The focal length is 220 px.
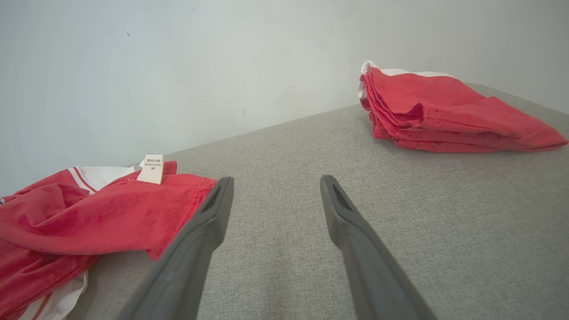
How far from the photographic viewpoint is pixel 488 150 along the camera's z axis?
212mm

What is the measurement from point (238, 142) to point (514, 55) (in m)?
0.69

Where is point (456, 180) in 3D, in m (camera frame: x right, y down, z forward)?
(0.158, 0.003, 0.199)

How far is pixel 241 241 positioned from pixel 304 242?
59 mm

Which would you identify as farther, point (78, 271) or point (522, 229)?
point (78, 271)

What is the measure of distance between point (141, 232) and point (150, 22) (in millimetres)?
501

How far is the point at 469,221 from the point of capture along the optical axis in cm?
16.7

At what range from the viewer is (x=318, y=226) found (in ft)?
0.64

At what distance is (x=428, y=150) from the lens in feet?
0.75

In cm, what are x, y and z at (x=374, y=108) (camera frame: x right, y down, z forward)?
(10.5, -8.2, 25.7)

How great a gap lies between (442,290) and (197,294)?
151 mm

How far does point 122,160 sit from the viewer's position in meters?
0.64

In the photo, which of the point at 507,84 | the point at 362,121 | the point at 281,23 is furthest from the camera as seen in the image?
the point at 507,84

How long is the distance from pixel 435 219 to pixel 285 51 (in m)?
0.47

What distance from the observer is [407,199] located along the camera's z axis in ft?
0.64

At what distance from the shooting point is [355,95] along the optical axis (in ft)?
1.81

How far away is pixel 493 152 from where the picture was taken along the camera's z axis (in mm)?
213

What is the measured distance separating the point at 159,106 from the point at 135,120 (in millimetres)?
86

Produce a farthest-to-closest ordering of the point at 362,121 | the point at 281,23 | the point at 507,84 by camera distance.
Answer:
the point at 507,84 → the point at 281,23 → the point at 362,121

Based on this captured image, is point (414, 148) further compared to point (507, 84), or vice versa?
point (507, 84)

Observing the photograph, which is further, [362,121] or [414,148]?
[362,121]

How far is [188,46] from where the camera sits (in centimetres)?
48.5

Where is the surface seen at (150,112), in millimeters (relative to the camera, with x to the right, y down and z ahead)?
(-358, -171, 564)
